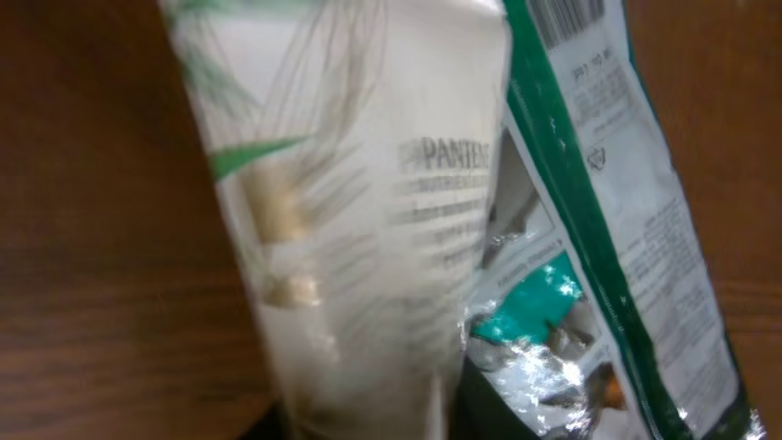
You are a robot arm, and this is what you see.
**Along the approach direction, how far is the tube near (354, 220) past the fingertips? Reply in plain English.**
The tube near (354, 220) is 23 millimeters ahead.

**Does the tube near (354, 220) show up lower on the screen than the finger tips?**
No.

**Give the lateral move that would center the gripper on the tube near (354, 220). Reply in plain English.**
Just about 9 millimeters left.

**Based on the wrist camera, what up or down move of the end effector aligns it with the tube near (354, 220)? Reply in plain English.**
Approximately 26 millimeters up.

